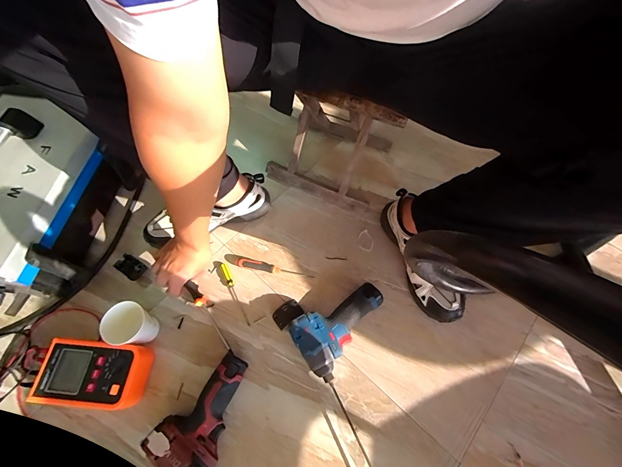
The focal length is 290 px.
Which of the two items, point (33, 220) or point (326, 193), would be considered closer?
point (33, 220)

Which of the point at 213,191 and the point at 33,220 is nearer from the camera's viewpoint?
the point at 213,191

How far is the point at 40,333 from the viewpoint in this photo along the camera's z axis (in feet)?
1.923

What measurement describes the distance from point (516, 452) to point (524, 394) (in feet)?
0.327

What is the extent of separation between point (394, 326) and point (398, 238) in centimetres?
18.2

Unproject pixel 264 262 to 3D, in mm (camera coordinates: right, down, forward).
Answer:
(-102, 64, 638)

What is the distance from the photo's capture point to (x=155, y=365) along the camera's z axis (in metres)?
0.565

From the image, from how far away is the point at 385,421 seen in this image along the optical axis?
1.731 feet

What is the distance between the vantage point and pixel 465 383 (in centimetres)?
55.4

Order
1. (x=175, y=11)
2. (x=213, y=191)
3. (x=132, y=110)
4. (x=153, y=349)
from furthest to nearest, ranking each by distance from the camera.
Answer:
(x=153, y=349), (x=213, y=191), (x=132, y=110), (x=175, y=11)

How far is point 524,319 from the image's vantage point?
0.606 meters

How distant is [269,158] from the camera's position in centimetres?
76.8

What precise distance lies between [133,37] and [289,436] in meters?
0.584

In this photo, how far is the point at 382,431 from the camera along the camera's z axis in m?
0.523

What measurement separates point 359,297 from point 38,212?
1.991ft

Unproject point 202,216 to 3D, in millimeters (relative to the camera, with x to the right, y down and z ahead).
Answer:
(-156, -24, 422)

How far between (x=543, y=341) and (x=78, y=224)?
38.86 inches

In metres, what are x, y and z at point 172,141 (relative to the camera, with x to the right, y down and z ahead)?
(-0.139, -0.092, 0.294)

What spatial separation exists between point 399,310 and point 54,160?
2.475ft

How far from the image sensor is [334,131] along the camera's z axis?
2.725 feet

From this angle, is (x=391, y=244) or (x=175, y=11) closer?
(x=175, y=11)

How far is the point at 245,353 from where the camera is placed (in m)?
0.567

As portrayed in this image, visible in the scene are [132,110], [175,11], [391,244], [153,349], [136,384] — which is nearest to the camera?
[175,11]
